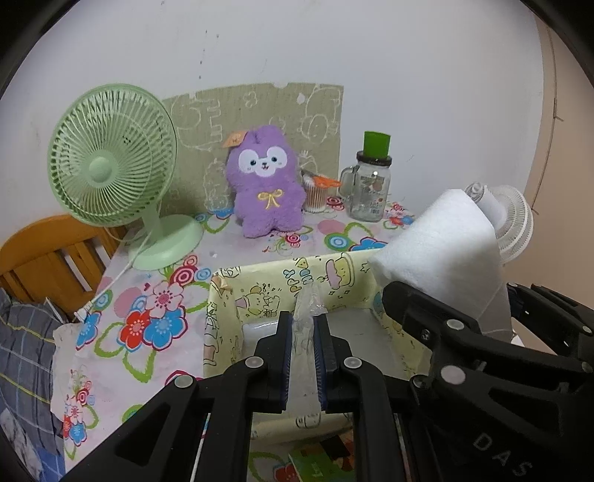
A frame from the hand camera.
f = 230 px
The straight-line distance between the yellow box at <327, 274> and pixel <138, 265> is 353 millimeters.
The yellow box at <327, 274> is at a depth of 242 millimeters.
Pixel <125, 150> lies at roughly 199 millimeters from the camera.
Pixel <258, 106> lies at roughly 391 millimeters from the camera.
